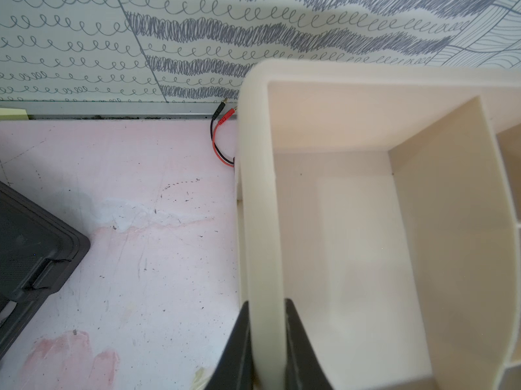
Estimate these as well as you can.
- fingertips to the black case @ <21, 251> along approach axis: 11.9 centimeters
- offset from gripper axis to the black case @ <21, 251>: left by 26.3 centimeters, down by 7.2 centimeters
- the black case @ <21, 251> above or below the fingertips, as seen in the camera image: above
